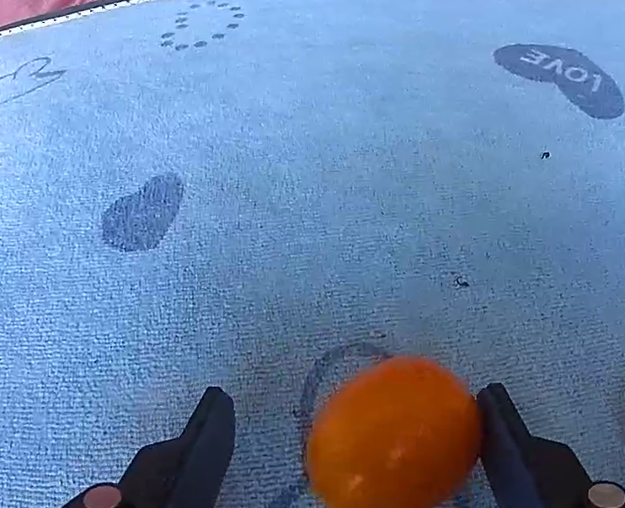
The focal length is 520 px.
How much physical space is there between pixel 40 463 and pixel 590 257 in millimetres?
187

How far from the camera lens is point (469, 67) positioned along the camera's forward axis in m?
0.243

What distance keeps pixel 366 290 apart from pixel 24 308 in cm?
11.5

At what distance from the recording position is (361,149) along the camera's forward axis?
201 millimetres

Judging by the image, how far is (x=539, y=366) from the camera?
13.8cm

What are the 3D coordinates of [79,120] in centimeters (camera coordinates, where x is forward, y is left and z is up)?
(22.3, 11.1, 6.3)

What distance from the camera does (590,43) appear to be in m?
0.266

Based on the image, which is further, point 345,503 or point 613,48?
point 613,48

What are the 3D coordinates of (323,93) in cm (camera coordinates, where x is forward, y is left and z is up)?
(22.9, -0.4, 7.3)

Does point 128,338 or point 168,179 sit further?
point 168,179

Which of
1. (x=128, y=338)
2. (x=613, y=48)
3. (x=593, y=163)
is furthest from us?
(x=613, y=48)

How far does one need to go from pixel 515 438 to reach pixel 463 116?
6.35 inches

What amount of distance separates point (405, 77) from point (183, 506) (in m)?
0.214

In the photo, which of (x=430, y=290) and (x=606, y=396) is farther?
(x=430, y=290)

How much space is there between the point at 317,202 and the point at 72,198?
9.6cm

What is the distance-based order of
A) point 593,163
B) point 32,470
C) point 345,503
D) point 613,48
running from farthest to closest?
point 613,48 > point 593,163 > point 32,470 > point 345,503

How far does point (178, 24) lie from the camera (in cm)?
29.5

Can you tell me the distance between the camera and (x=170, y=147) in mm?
206

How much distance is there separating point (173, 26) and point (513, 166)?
0.726ft

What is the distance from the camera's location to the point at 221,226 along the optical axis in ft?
0.582

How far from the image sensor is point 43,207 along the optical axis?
186 mm

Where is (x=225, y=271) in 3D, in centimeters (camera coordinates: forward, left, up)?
(16.5, 2.8, -0.6)

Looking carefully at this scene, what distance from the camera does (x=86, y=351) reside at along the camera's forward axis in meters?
0.146
